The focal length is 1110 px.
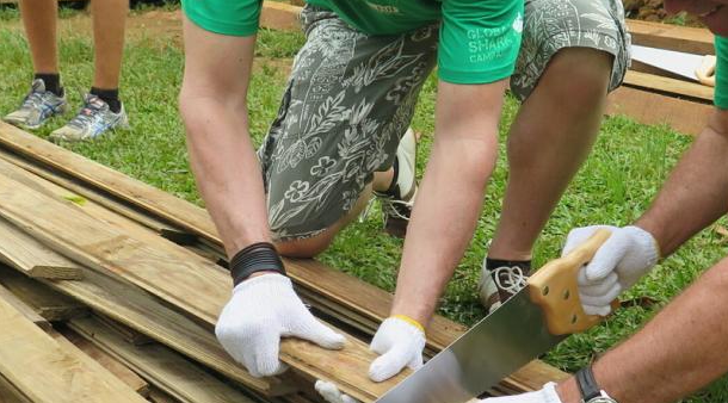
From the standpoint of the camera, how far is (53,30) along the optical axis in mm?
5773

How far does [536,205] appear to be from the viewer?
3.29 meters

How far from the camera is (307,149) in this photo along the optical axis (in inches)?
138

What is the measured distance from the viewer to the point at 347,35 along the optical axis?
350 centimetres

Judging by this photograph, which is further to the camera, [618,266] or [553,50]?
[553,50]

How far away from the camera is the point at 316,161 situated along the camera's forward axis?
3.49m

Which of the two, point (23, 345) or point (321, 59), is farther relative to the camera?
point (321, 59)

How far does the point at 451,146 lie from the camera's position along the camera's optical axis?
278cm

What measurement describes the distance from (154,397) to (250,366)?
0.36 meters

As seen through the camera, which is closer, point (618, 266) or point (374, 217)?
point (618, 266)

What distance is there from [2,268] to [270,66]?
3905mm

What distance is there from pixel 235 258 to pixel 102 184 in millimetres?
1586

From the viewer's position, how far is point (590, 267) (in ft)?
8.13

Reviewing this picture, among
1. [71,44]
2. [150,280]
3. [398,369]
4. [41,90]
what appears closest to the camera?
[398,369]

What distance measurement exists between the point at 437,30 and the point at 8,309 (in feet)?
4.77

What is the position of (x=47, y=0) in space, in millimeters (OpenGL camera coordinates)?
(-1578, 1010, -5713)

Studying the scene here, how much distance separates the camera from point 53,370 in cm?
264

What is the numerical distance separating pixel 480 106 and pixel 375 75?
739mm

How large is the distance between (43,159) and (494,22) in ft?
8.00

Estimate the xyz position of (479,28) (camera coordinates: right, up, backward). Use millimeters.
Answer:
(289, 437, -2762)

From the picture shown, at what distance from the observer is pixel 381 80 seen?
3448mm

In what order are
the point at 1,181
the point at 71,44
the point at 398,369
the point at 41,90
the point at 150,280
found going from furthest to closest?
the point at 71,44 → the point at 41,90 → the point at 1,181 → the point at 150,280 → the point at 398,369

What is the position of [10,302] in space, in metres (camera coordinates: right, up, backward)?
(-0.96, -0.27, -3.13)
